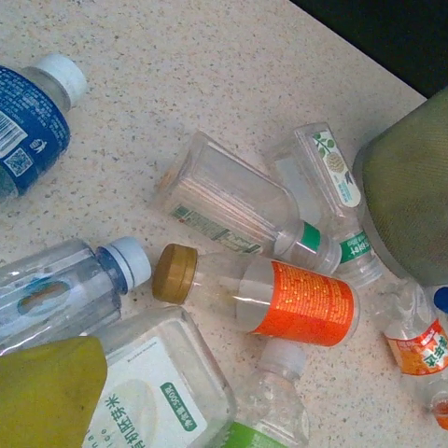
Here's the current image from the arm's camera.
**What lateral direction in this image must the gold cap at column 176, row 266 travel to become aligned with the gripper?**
right

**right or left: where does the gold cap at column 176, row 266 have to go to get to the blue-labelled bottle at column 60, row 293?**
left

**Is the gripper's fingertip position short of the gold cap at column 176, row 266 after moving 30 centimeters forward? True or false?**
false

